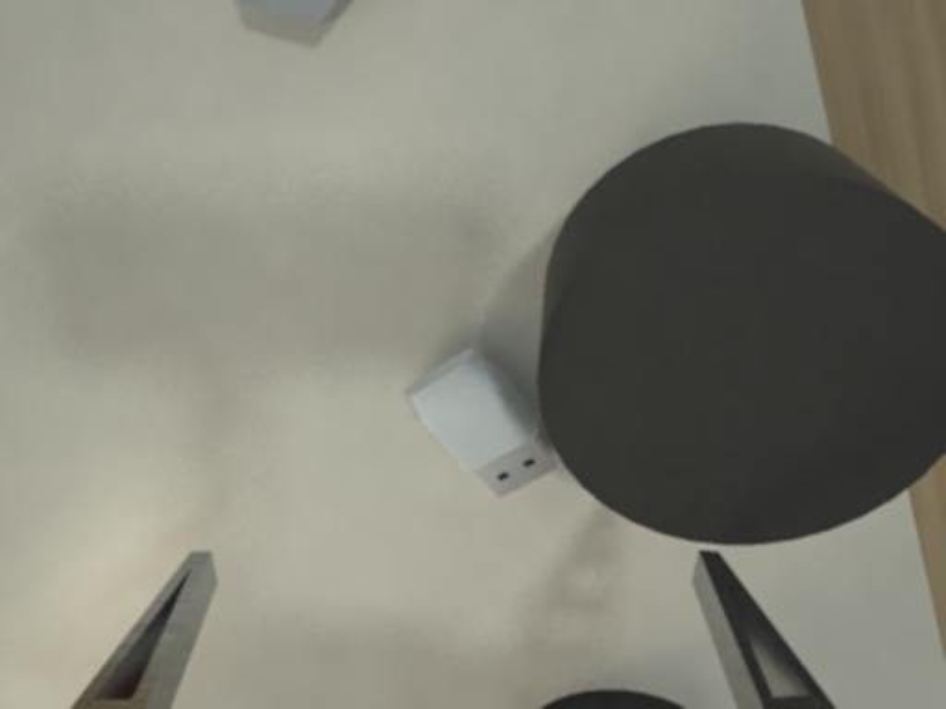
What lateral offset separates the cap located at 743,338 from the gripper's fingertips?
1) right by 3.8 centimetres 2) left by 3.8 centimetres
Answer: 1
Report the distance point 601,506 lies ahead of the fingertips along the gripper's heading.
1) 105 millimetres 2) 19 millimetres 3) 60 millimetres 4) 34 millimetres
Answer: 4
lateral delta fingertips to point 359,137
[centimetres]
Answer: left by 1.5 centimetres
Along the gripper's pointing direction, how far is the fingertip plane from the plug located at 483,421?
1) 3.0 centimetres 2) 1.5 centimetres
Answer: 1
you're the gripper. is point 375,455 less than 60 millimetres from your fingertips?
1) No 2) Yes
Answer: 2
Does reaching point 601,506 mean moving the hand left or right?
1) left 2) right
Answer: 2
